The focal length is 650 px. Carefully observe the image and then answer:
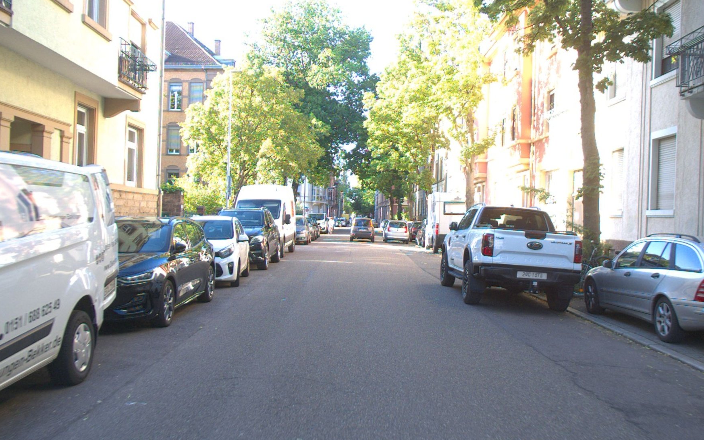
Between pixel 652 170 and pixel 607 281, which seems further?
pixel 652 170

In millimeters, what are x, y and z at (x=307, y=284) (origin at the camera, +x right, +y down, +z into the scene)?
(-1014, 1399, 14847)

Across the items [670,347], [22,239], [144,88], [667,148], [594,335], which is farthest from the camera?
[144,88]

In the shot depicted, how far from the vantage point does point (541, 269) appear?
11.1m

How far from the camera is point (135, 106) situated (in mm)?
18050

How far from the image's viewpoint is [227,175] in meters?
41.8

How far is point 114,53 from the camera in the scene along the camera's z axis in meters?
15.9

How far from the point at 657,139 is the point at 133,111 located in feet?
47.0

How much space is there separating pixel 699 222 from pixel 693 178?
105 centimetres

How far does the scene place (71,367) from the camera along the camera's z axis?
19.1ft

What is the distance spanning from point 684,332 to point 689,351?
596 mm

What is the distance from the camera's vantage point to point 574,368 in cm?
698

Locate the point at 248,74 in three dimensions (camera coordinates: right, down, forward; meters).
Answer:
(-6.36, -8.54, 40.14)

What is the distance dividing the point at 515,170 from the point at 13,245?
2942 centimetres

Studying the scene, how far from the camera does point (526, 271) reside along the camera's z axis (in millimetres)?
11138

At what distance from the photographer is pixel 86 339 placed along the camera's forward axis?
605cm

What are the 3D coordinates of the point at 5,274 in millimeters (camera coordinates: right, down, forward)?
(-2434, 364, 4649)

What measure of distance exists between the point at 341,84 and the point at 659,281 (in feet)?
209

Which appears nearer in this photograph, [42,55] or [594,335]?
[594,335]

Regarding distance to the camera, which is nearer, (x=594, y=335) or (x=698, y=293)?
(x=698, y=293)

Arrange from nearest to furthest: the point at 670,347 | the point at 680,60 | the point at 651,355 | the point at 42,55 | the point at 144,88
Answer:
the point at 651,355 < the point at 670,347 < the point at 42,55 < the point at 680,60 < the point at 144,88

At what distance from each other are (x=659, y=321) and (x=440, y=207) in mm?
21644

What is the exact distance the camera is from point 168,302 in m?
9.08
